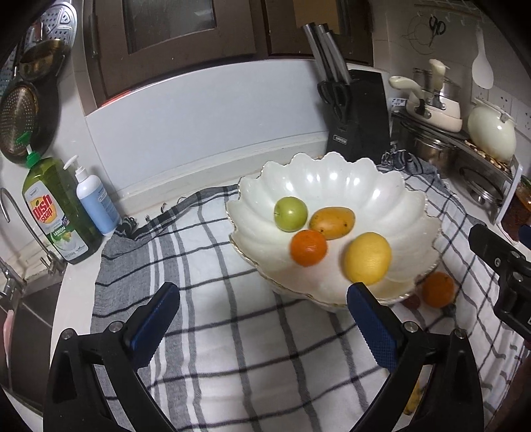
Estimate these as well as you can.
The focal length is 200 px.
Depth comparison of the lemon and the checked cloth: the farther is the checked cloth.
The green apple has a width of 48 mm.
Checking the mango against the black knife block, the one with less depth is the mango.
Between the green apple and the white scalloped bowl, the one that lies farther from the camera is the white scalloped bowl.
